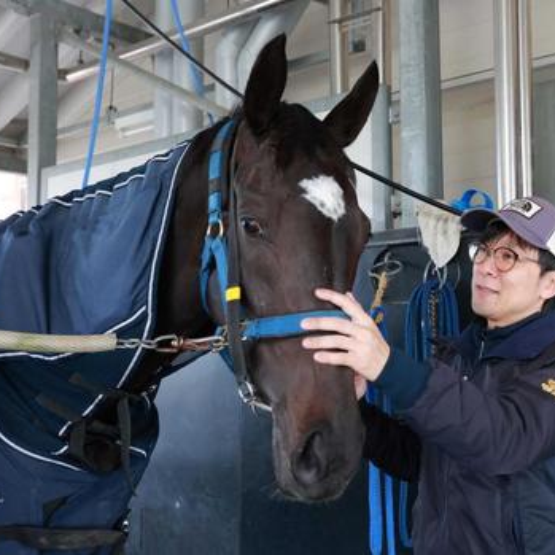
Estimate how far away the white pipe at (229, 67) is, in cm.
305.3
